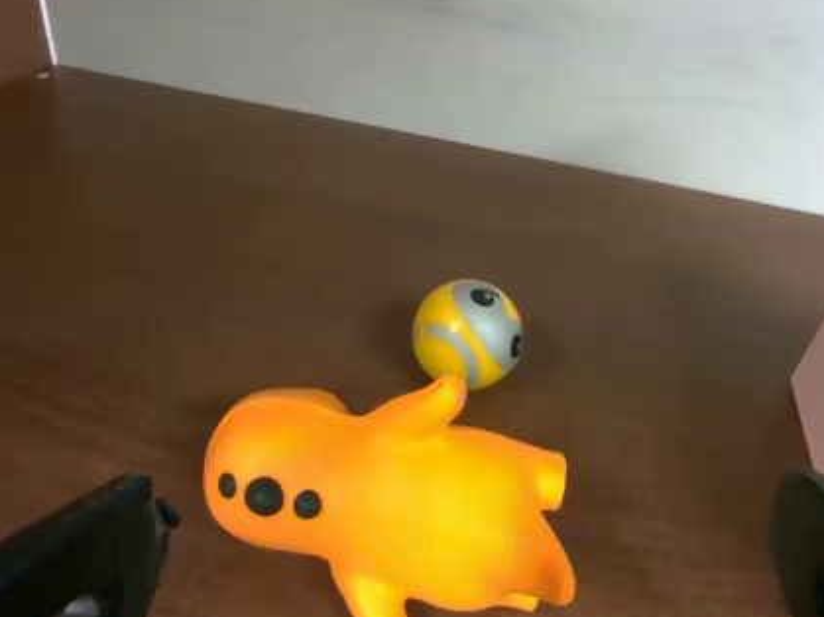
jaw tip to the ball located at (467, 323) distance ... 21.2 centimeters
the orange toy animal located at (398, 494) left-right relation to gripper ... left
the orange toy animal located at (398, 494) along-axis offset from the jaw tips ... 9.0 centimeters
